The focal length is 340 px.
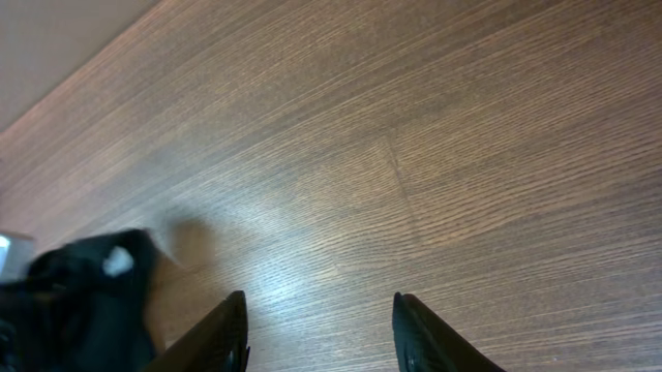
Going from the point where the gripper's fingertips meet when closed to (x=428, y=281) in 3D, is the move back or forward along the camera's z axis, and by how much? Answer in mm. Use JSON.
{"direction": "forward", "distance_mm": 166}

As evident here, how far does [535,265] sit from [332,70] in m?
0.229

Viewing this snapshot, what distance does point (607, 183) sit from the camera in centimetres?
22.4

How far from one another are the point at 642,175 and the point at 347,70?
230mm

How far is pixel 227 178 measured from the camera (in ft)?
1.133

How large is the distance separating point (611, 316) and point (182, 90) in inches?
17.08

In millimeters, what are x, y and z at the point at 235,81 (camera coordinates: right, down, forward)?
(-98, -110, 354)

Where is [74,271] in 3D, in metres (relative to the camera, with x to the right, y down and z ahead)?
(-0.247, 0.084, 0.324)

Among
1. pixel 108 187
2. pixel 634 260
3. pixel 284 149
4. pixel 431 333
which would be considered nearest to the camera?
pixel 431 333

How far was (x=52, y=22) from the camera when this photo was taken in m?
0.386

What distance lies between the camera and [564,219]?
23.1cm

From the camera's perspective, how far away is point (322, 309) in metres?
0.292

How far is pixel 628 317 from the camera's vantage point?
0.699 ft

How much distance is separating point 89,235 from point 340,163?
1.133 feet

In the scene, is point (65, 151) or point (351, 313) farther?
point (65, 151)

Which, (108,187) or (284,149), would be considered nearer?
(284,149)

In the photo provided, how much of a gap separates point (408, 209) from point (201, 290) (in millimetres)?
227

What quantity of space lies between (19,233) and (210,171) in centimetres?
35.7

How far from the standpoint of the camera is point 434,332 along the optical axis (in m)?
0.068

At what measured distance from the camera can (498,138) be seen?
25.2 centimetres

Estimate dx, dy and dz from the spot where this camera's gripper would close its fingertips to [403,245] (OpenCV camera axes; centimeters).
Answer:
(6.2, 1.4, 17.6)

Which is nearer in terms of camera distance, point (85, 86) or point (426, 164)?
point (426, 164)

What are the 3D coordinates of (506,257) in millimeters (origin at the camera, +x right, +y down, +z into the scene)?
(130, 53, 242)

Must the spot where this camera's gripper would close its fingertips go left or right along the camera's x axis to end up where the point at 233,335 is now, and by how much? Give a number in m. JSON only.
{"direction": "left", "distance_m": 0.022}

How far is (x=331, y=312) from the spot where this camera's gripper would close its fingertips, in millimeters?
208

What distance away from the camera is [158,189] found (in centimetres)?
38.1

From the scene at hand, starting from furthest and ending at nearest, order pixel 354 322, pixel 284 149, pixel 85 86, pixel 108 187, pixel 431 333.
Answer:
pixel 85 86
pixel 108 187
pixel 284 149
pixel 354 322
pixel 431 333
